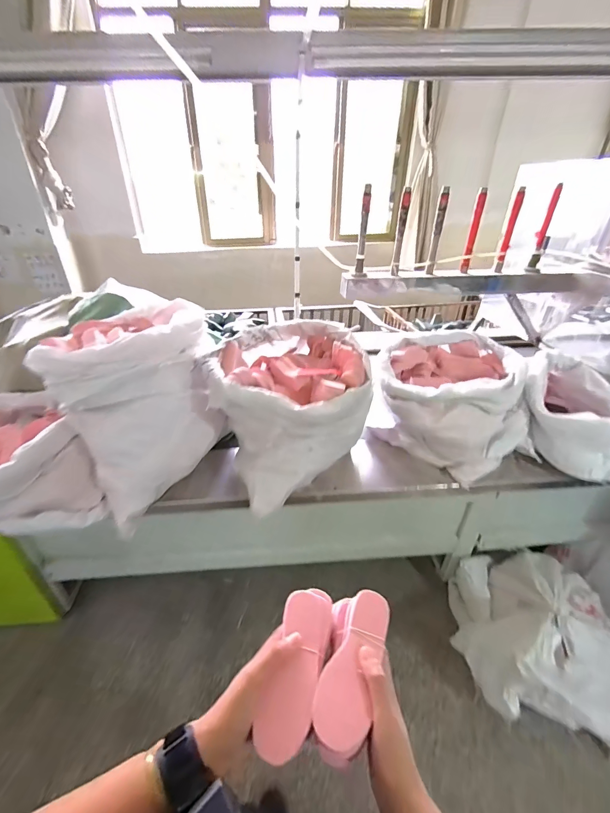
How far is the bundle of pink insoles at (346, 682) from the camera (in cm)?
38.5
